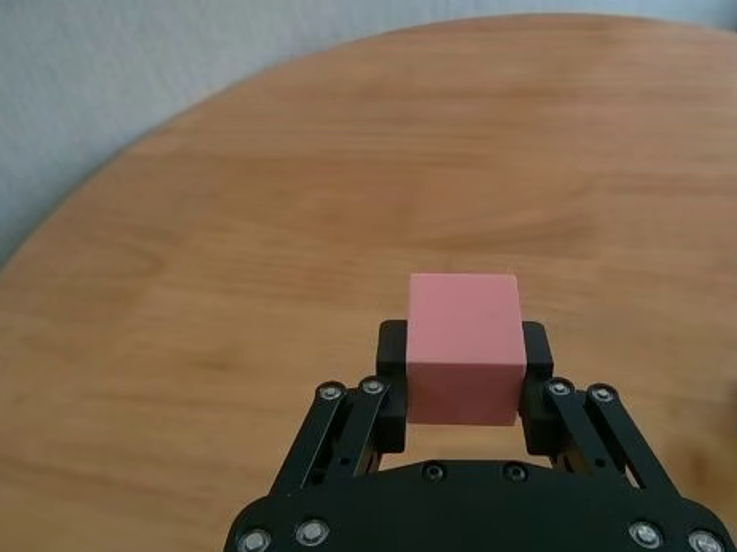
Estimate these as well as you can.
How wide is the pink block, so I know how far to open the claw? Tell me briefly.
Maybe 1.1 inches.

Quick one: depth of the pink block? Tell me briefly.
That's 6.1 inches.

